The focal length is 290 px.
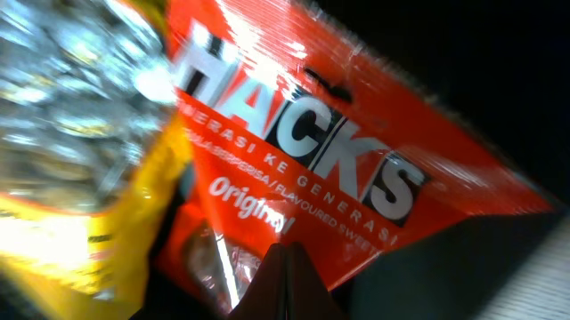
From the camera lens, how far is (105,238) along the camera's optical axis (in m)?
0.118

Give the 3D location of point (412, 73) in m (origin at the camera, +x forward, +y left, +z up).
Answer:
(0.131, -0.059, 0.039)

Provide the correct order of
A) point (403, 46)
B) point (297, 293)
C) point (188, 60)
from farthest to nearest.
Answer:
point (403, 46), point (188, 60), point (297, 293)

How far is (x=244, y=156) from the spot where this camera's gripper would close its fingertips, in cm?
4.0

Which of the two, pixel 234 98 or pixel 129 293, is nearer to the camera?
pixel 234 98

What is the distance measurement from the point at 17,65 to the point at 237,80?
0.274ft

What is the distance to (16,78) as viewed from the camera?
0.109 m

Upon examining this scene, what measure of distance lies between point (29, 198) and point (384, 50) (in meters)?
0.155

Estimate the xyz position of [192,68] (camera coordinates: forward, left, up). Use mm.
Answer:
(104, 32, 32)

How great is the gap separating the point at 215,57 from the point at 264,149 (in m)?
0.037

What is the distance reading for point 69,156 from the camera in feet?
0.367

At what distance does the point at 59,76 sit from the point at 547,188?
0.225 meters

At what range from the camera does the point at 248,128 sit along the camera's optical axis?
10.6 centimetres

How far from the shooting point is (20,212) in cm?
10.6

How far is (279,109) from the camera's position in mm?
106

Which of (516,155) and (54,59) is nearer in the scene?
(54,59)

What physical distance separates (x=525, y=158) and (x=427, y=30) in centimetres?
8.1

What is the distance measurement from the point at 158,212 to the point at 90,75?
0.210 ft

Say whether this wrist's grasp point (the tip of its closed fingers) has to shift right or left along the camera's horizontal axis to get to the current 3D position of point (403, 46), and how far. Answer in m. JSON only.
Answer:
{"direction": "right", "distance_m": 0.054}

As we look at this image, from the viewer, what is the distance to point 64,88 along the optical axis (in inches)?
4.31

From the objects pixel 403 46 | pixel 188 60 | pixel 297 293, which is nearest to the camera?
pixel 297 293

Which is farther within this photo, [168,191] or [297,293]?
[168,191]

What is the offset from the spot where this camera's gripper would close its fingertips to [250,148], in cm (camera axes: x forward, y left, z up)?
(1.2, 1.1, 3.9)

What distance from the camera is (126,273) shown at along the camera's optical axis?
5.11 inches

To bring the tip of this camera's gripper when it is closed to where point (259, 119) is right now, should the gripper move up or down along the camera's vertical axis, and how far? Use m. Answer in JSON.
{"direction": "up", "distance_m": 0.049}

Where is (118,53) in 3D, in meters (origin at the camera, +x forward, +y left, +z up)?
(0.108, 0.061, 0.040)

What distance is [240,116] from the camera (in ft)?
0.346
